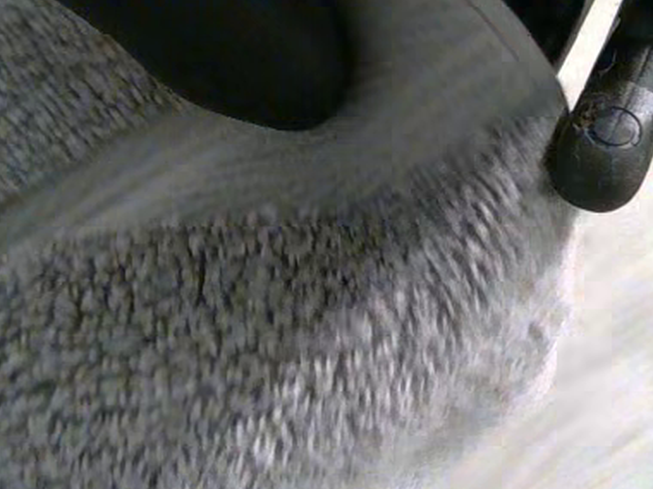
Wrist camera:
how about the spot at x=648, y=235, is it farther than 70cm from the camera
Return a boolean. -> false
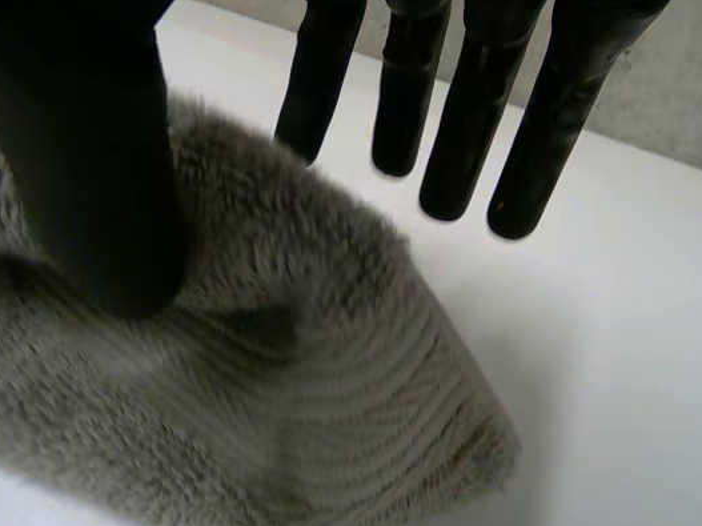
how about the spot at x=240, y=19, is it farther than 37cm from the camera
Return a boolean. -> true
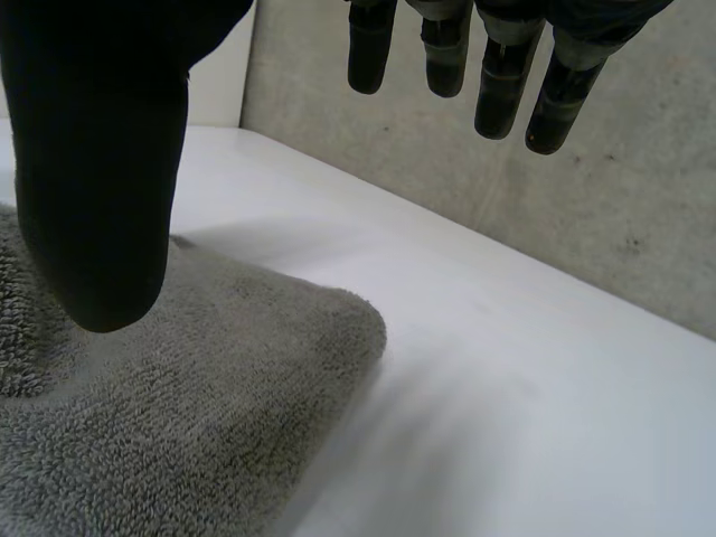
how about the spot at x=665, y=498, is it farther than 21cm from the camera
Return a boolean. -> true
